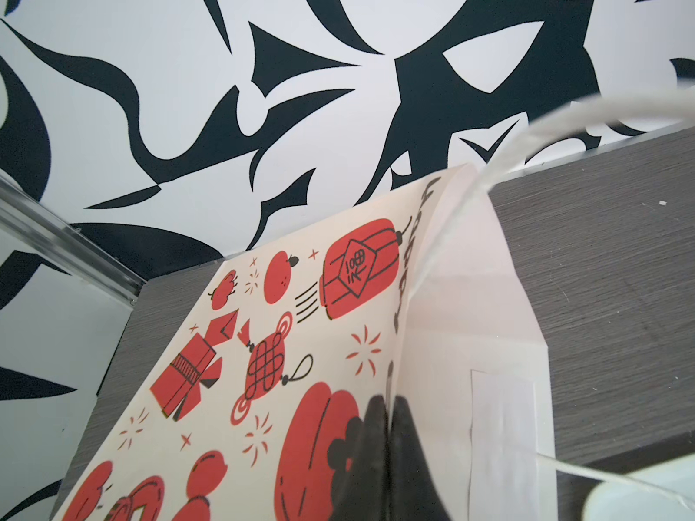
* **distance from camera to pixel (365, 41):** 0.304 m
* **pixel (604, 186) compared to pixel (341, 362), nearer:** Pixel (341, 362)
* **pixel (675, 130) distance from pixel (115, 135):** 0.742 m
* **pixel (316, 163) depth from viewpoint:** 0.401 m
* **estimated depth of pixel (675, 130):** 0.358 m
